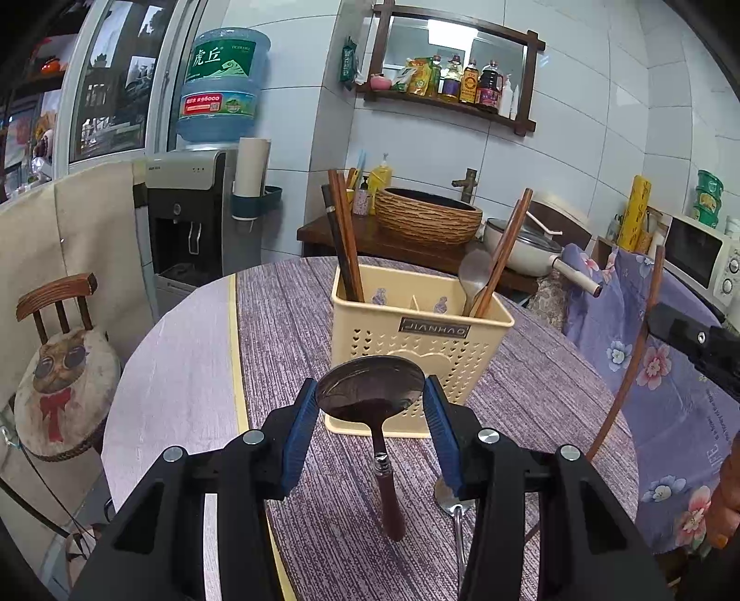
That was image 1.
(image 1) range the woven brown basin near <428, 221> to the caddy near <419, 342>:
678mm
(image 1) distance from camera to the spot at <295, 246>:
955mm
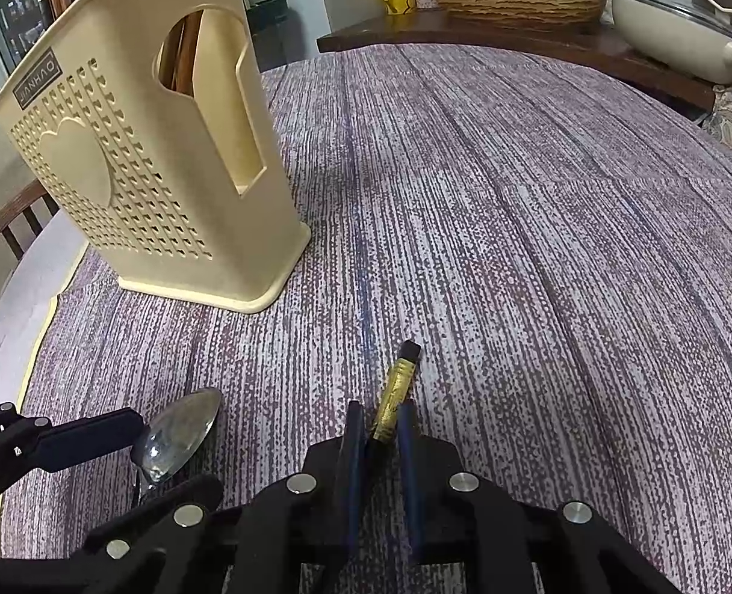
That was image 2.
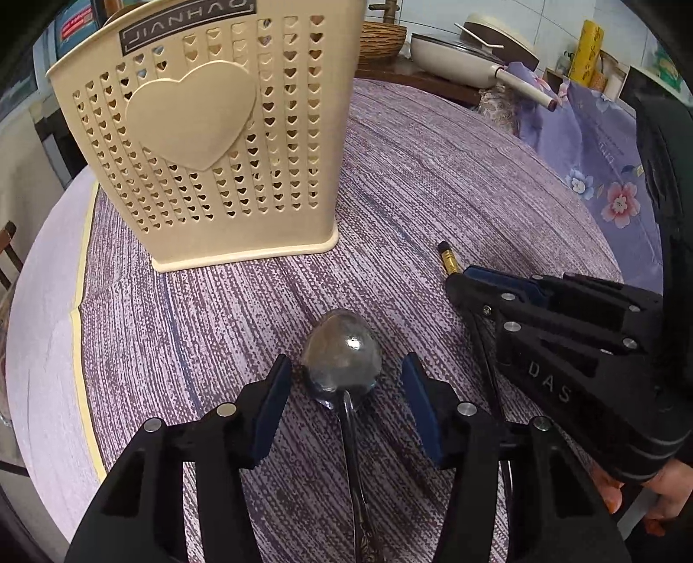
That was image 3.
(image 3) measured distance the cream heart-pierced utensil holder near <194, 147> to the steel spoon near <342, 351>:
111mm
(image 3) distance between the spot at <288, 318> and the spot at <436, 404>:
90mm
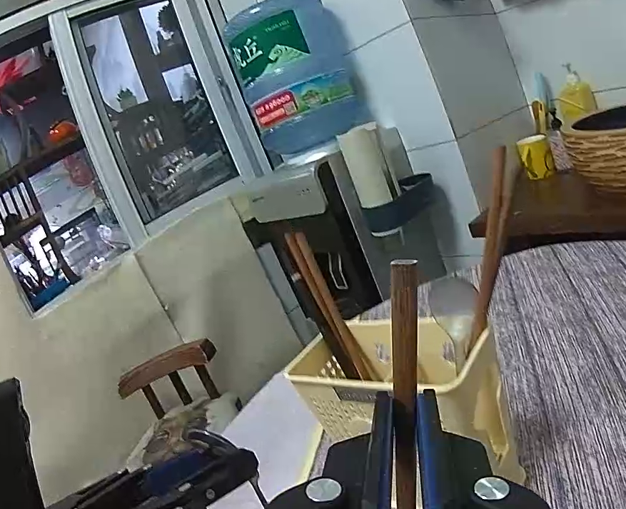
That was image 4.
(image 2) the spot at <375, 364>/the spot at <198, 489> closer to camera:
the spot at <198, 489>
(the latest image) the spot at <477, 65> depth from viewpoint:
992mm
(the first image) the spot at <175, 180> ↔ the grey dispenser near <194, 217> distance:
133mm
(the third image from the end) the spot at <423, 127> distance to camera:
259mm
